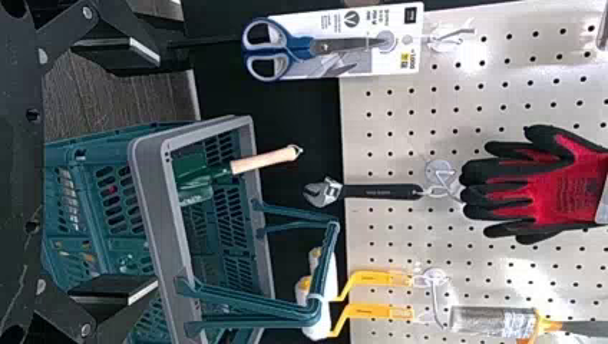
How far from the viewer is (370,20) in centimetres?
33.9

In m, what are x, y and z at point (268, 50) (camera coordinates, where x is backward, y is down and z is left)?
(-0.364, -0.141, 0.042)

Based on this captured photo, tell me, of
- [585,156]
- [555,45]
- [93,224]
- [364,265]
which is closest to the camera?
[93,224]

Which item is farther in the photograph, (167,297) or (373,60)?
(373,60)

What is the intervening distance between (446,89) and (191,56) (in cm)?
39.5

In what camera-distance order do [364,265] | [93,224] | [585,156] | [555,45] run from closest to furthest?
1. [93,224]
2. [585,156]
3. [555,45]
4. [364,265]

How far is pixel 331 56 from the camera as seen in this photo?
0.358 metres

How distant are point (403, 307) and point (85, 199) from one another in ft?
1.562

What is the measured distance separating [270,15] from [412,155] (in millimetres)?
299

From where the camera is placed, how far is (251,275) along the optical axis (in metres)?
0.483

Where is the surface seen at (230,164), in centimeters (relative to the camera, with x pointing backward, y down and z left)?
(-40.5, -0.9, 9.7)

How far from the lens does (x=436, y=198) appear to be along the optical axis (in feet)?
1.493

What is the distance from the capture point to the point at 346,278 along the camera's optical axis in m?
0.559

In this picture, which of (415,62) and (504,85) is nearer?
(415,62)

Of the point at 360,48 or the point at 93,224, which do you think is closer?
the point at 93,224

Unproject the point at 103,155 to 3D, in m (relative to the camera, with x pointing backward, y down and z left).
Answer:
(-0.252, -0.013, 0.164)

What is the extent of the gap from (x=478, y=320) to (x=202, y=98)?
1.709 feet

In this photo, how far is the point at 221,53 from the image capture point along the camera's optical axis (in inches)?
19.66

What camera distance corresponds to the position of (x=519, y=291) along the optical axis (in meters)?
0.467

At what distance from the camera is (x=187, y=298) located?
272 millimetres

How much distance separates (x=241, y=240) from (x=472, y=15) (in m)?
0.440

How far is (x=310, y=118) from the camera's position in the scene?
0.490 meters

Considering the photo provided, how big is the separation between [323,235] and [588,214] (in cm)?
35.7
